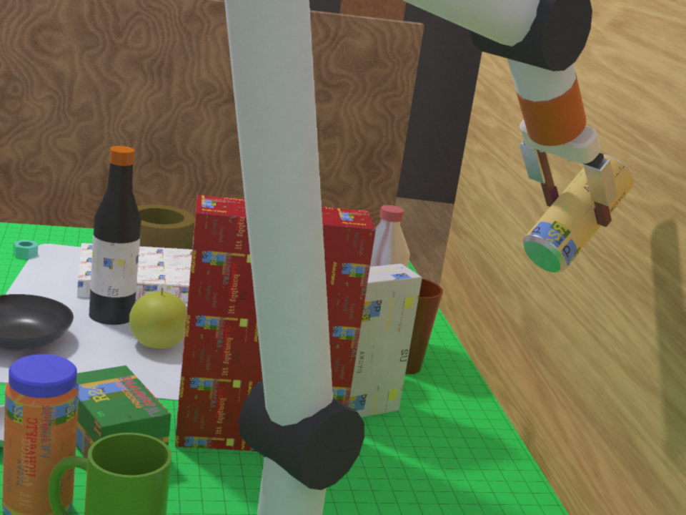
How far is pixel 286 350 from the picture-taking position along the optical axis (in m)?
0.818

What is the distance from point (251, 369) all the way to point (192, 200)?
2.626 ft

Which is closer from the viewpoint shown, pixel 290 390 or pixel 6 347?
pixel 290 390

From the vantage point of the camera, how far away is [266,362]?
0.836 metres

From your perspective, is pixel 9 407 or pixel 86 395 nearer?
pixel 9 407

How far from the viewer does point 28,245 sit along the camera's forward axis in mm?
1568

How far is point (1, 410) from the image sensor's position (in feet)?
3.657

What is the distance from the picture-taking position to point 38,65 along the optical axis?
5.654 ft

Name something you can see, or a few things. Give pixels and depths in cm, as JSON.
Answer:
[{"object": "jar", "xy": [38, 433], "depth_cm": 92.9}, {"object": "bottle", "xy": [116, 244], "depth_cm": 134.1}]

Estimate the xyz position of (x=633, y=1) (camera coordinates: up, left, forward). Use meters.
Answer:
(0.297, -0.337, 1.217)

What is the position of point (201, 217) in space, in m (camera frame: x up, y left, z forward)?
(0.040, 0.139, 1.037)

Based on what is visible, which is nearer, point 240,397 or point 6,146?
point 240,397

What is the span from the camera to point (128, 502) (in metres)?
0.881

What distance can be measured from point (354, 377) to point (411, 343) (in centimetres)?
15.8

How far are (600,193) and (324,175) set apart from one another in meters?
0.899

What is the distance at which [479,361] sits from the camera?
1643 millimetres

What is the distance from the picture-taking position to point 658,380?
110.8 centimetres

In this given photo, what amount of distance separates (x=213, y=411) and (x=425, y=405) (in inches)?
11.72
